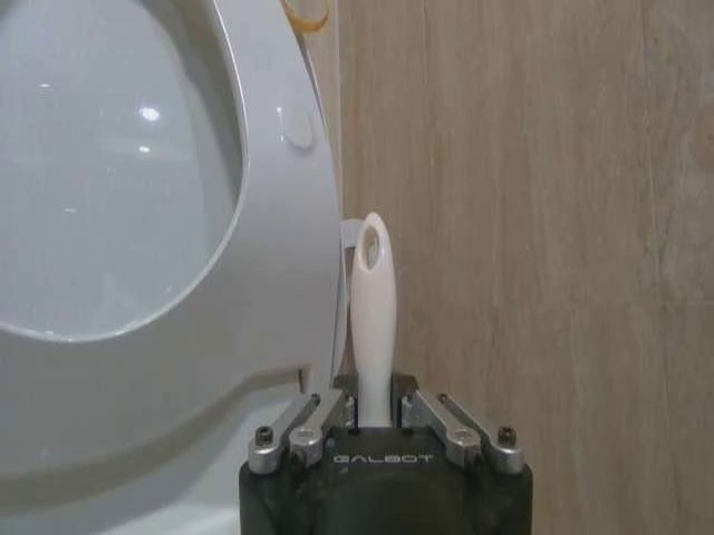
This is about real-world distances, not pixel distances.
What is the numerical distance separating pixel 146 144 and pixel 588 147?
449mm

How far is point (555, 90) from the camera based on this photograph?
43.3 cm

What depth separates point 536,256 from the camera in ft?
1.459

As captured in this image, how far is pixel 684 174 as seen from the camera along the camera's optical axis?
0.336 metres

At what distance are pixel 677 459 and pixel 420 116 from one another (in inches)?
18.51

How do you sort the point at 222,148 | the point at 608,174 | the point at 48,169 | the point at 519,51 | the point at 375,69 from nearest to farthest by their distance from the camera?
the point at 48,169 < the point at 222,148 < the point at 608,174 < the point at 519,51 < the point at 375,69

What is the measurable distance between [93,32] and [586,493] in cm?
57.9

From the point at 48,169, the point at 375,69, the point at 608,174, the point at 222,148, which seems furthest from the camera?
the point at 375,69

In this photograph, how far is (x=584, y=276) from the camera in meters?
0.401

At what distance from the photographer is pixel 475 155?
51.7 cm

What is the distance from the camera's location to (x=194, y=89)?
0.321 m

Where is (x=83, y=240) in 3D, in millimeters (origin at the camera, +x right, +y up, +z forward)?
(-197, 18, 262)

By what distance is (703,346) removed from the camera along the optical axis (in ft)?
1.054

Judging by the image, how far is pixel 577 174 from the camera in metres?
0.410

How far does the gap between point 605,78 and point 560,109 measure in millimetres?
49

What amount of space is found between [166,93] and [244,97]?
0.315 ft

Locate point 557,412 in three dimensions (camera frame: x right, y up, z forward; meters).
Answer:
(0.236, -0.123, 0.416)

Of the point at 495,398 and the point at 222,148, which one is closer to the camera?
the point at 222,148

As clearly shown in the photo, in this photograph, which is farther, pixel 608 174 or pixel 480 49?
pixel 480 49

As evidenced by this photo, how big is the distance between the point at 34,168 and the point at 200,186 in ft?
0.354

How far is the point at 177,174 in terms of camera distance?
12.14 inches

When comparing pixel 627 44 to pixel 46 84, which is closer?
pixel 46 84

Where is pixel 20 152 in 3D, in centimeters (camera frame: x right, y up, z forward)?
(-23.0, 6.3, 25.0)
